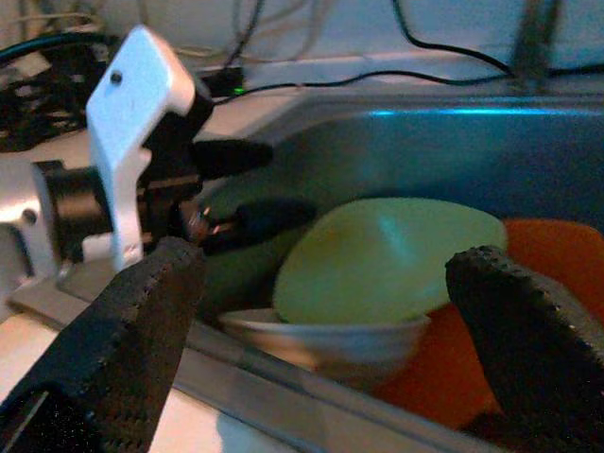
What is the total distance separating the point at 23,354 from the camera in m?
0.200

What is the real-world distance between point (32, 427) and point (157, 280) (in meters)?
0.030

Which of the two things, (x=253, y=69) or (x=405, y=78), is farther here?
(x=253, y=69)

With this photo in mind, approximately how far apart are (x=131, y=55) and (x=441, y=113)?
1.151 ft

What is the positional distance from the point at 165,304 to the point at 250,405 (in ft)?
0.315

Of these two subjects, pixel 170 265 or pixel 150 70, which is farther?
pixel 150 70

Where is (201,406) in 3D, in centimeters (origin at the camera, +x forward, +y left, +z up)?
(15.9, 4.2, -7.6)

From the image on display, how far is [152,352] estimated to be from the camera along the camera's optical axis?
0.237 feet

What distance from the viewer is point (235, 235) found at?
20.6 centimetres

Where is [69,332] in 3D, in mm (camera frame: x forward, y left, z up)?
(63, 39, -18)

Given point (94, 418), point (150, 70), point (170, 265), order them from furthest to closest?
point (150, 70) → point (170, 265) → point (94, 418)

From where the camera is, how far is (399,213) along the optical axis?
43.9cm

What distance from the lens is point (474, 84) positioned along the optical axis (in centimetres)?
43.9

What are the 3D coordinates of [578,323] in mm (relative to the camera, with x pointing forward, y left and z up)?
(64, -47, -16)

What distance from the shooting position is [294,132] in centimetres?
42.9

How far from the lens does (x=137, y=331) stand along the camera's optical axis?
0.216 ft

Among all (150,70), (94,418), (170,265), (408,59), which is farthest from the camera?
(408,59)

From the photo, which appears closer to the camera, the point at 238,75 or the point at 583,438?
the point at 583,438

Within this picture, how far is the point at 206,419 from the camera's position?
15.4cm

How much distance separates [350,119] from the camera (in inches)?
17.68

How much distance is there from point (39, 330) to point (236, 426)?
0.458ft

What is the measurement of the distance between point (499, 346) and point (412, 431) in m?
0.071
